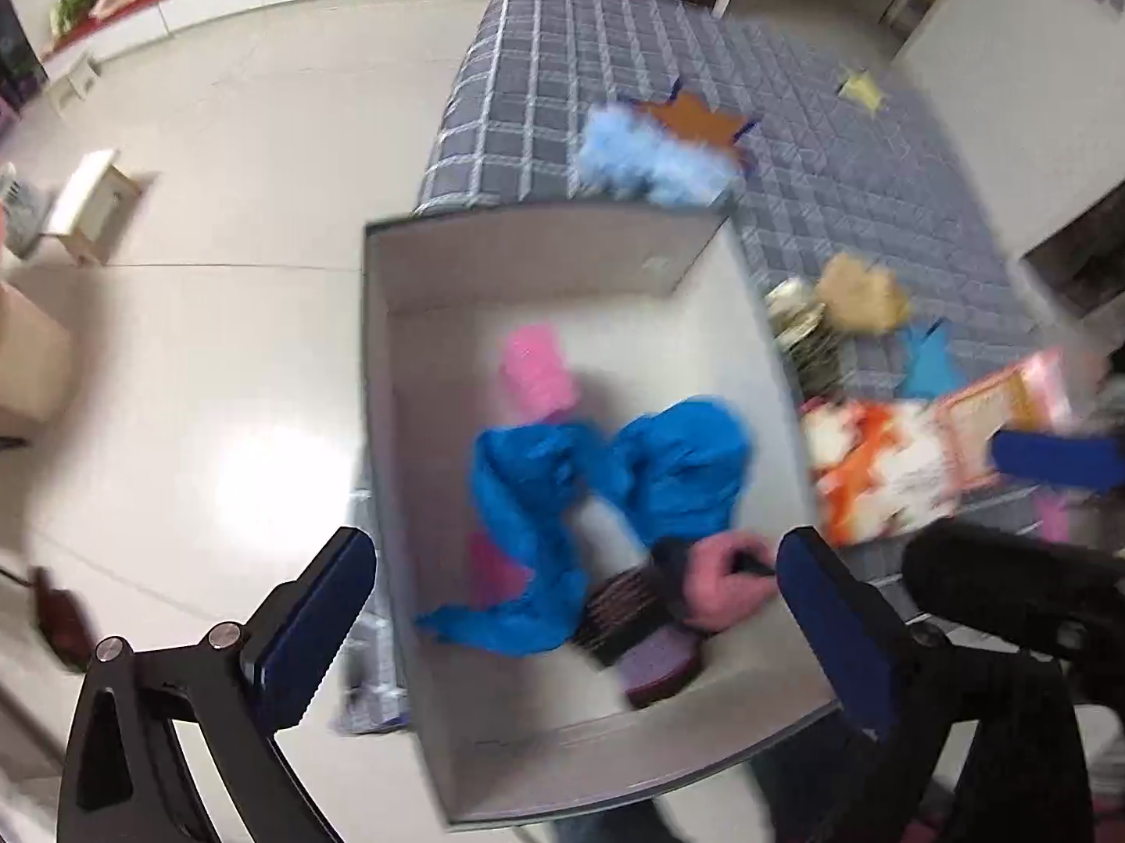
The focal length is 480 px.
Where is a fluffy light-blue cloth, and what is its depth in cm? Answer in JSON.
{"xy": [628, 155], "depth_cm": 34.0}
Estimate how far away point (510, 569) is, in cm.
24.4
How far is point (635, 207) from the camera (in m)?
0.24
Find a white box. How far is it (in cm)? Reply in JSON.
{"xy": [650, 300], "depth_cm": 33.0}
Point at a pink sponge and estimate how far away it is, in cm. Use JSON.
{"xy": [541, 385], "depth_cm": 23.1}
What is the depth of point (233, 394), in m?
0.78
